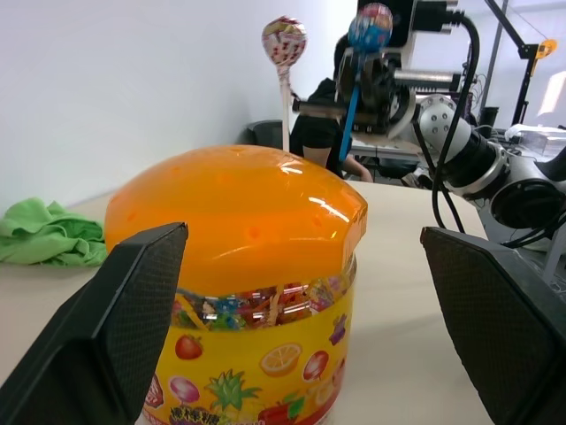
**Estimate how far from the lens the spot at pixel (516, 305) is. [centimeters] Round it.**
Maybe 6 centimeters.

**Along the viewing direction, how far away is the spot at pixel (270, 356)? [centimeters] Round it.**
It's about 15 centimeters away.

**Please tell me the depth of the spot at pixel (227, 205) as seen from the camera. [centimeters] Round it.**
14 centimeters or so.

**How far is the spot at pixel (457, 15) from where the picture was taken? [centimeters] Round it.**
The depth is 24 centimeters.

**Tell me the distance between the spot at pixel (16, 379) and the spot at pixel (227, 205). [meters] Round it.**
About 0.10 meters apart.

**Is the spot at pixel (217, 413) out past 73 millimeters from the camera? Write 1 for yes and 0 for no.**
1

